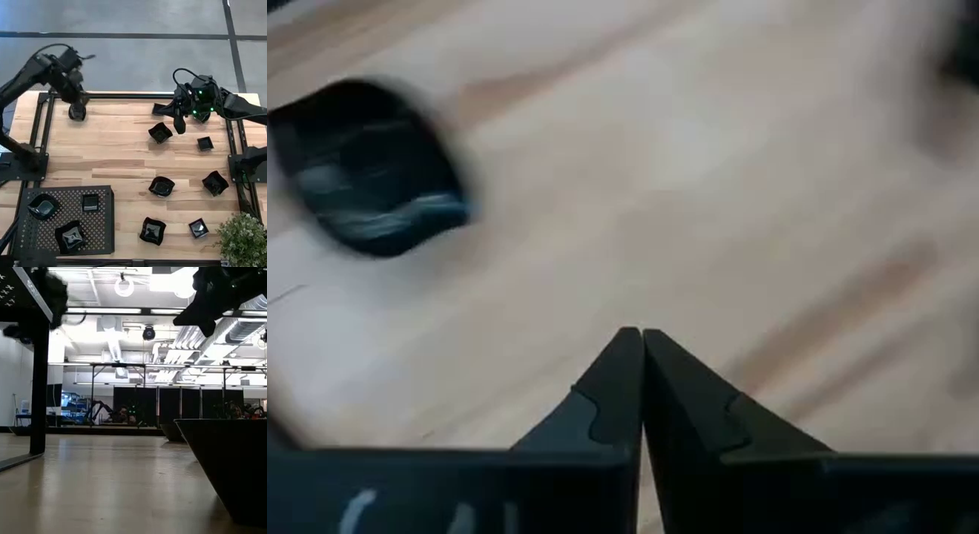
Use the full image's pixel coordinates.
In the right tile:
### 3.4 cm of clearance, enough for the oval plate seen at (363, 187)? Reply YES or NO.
NO

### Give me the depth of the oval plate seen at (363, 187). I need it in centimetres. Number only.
24.1

